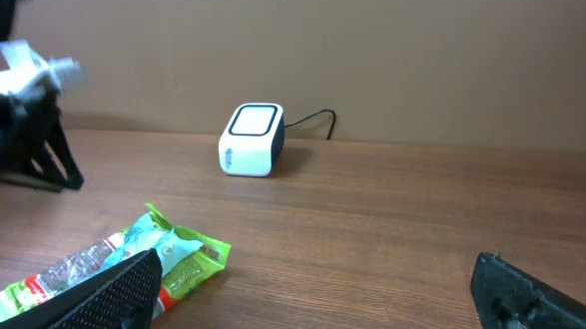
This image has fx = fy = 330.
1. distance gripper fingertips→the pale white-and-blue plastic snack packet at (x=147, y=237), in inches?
10.5
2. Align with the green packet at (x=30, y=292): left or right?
left
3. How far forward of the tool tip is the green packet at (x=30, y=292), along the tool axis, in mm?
128
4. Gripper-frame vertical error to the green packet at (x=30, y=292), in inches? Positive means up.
-6.3
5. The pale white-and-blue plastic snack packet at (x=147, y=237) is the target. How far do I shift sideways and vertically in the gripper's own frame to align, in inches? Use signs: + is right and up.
(-6.3, -5.2)
